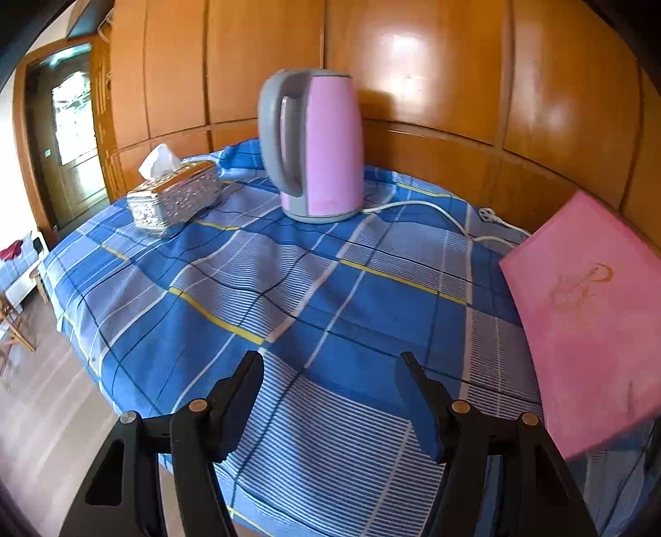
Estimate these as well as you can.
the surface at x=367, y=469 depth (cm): 13.9
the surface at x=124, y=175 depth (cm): 89.2
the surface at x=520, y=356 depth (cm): 20.7
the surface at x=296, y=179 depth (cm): 34.6
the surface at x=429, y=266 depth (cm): 31.2
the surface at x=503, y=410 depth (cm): 16.3
